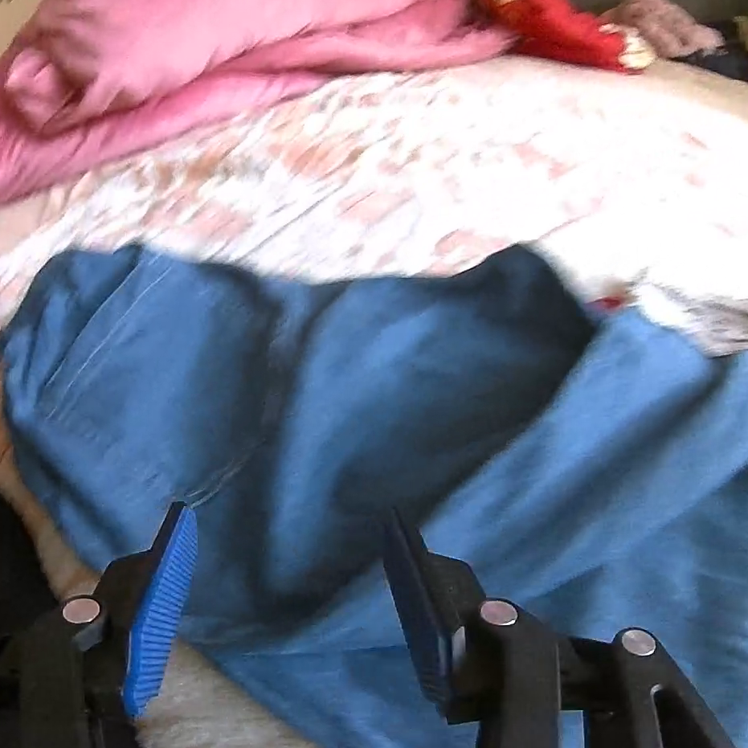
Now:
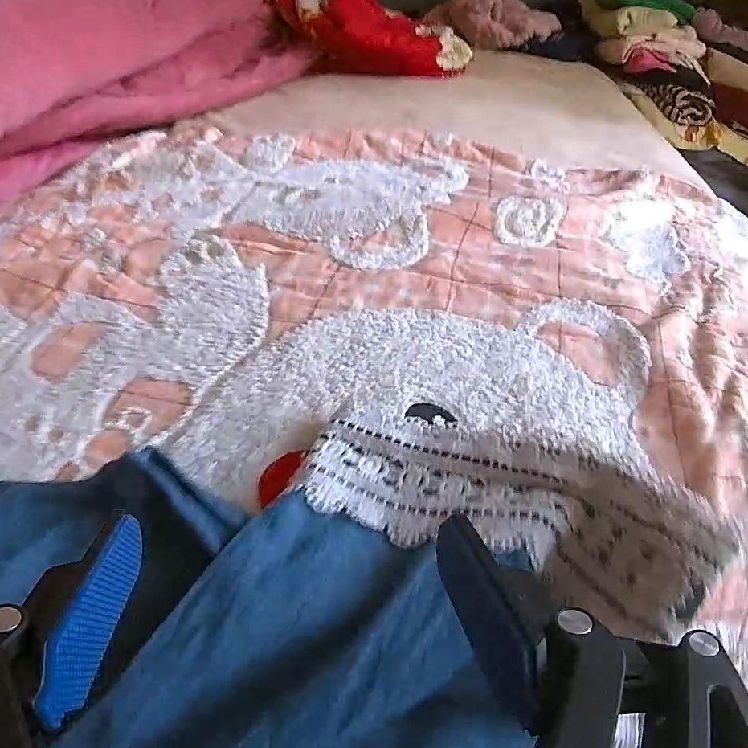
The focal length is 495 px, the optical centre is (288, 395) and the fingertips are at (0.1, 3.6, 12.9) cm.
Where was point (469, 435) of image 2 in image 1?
[739, 299]
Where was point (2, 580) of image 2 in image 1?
[377, 344]
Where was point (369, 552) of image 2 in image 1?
[698, 353]
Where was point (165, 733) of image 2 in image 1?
[600, 447]
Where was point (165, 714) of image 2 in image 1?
[599, 431]
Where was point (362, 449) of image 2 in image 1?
[669, 296]
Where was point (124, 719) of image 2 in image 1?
[564, 433]
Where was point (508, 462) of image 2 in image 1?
out of view
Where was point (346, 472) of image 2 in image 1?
[664, 305]
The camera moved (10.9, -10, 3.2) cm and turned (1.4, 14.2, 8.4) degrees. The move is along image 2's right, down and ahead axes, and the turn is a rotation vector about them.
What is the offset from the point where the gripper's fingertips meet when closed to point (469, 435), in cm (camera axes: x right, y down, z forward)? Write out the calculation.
Same point in image 1: (739, 299)
Lens distortion: too large to triangulate
Estimated depth ≈ 21.4 cm
Right of the camera ≈ 8.2 cm
Down from the camera ≈ 1.9 cm
Offset = (right, down, depth) - fingertips = (8.2, 1.9, 21.4) - (0.1, 3.6, 12.9) = (8.1, -1.7, 8.5) cm
Between the fingers? no
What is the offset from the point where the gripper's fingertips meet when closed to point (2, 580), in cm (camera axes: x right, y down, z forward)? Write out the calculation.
Same point in image 1: (377, 344)
Lens distortion: too large to triangulate
Estimated depth ≈ 18.1 cm
Right of the camera ≈ -12.6 cm
Down from the camera ≈ 8.2 cm
Offset = (right, down, depth) - fingertips = (-12.6, 8.2, 18.1) - (0.1, 3.6, 12.9) = (-12.7, 4.6, 5.2) cm
Between the fingers? no
